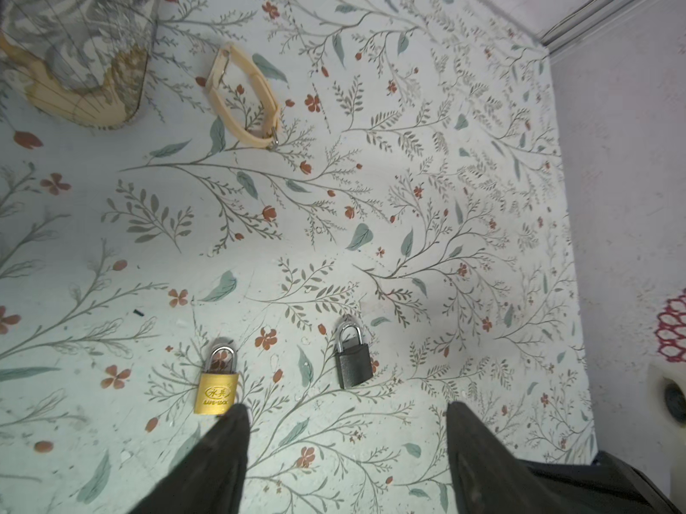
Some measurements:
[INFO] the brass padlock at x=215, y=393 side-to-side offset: Left by 9.0 cm.
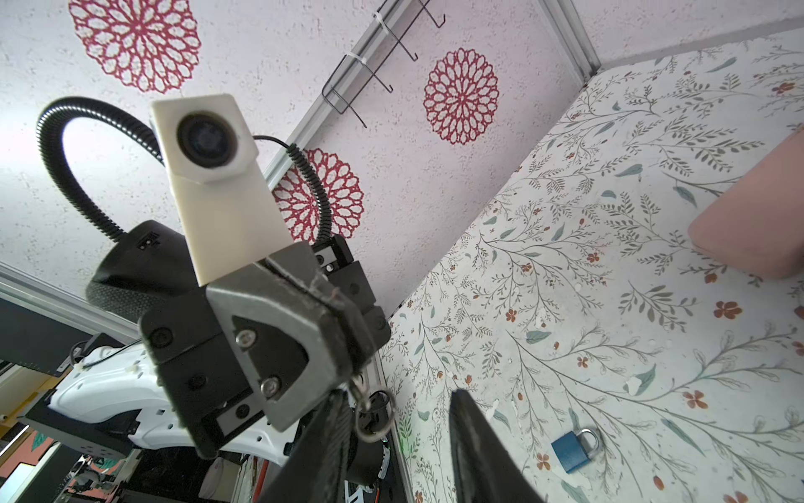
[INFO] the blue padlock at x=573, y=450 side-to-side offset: Right by 16.4 cm.
